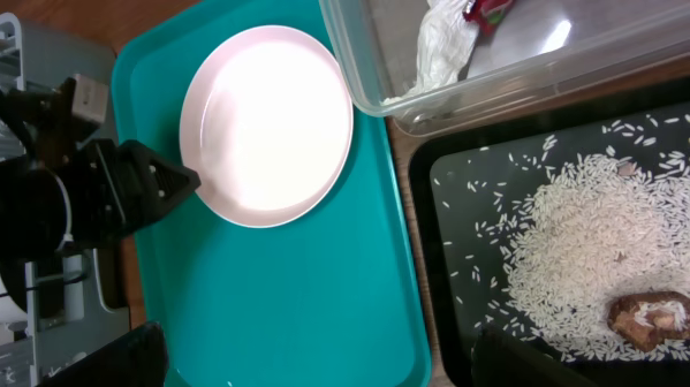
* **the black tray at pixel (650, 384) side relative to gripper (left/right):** Right.
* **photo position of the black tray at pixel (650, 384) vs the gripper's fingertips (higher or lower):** Lower.
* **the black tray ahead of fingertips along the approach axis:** 11 centimeters.
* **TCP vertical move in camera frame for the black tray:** Down.
